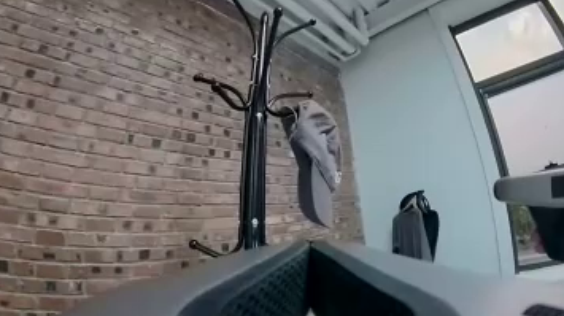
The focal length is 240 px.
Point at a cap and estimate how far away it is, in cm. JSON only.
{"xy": [312, 131], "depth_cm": 50.5}
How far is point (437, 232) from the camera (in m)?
1.355
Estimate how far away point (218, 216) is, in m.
1.093
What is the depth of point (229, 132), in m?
1.282
